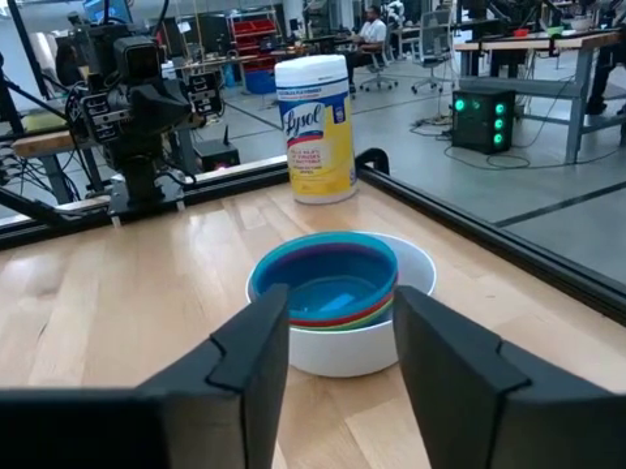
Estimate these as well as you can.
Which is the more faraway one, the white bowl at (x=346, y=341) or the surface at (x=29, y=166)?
The surface at (x=29, y=166).
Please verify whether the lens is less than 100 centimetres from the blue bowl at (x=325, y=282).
Yes.
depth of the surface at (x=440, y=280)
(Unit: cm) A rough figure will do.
~43 centimetres.
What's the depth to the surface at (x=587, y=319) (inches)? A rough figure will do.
~14 inches.
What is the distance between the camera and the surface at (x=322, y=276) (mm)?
~395 millimetres.
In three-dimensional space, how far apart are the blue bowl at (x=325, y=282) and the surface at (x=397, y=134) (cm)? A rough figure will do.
~391 centimetres.
